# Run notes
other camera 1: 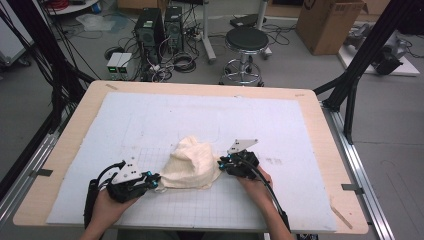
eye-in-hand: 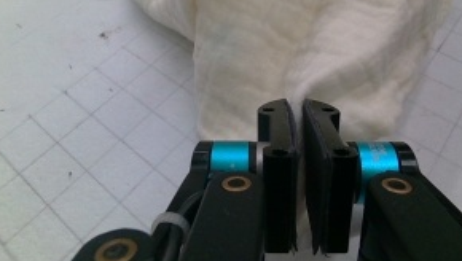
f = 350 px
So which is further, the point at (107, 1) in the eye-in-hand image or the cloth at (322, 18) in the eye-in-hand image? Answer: point at (107, 1) in the eye-in-hand image
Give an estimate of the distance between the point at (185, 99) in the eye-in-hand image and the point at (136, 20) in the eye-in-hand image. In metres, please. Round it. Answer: 0.07
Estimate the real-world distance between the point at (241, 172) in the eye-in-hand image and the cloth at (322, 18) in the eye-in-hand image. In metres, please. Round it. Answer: 0.11
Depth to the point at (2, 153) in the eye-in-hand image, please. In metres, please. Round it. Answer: 0.17
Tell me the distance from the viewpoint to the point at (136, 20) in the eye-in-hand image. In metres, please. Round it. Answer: 0.21
